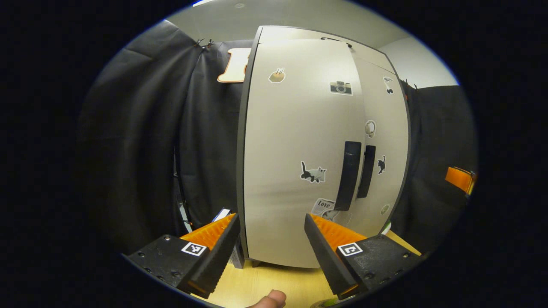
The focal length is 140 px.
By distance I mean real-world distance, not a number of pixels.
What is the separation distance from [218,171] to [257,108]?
20.18 inches

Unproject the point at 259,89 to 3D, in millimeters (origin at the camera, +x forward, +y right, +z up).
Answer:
(269, -31, 168)

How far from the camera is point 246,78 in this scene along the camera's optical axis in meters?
0.278

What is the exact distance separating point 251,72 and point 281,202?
356mm

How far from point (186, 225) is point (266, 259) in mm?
589

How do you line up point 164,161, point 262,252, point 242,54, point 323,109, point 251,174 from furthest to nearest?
1. point 242,54
2. point 164,161
3. point 262,252
4. point 251,174
5. point 323,109

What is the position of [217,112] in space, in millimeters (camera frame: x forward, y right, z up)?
(636, -289, 257)

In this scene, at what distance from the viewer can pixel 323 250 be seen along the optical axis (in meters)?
0.072

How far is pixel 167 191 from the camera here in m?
0.489

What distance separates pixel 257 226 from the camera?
0.308 metres

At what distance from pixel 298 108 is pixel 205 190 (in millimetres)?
661

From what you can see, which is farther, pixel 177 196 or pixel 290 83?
pixel 177 196

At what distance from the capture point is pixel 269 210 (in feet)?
0.967

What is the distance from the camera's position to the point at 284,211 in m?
0.290

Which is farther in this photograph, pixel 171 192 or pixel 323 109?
pixel 171 192

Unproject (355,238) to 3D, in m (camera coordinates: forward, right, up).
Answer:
(0.076, 0.066, -0.075)

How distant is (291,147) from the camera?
0.269 meters

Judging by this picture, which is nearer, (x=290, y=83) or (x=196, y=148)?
(x=290, y=83)

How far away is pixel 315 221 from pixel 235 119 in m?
0.633

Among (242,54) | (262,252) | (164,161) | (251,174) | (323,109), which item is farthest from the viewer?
(242,54)

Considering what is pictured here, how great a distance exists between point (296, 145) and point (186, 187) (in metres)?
0.641

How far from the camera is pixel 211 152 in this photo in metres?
0.651

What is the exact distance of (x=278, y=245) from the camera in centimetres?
31.3
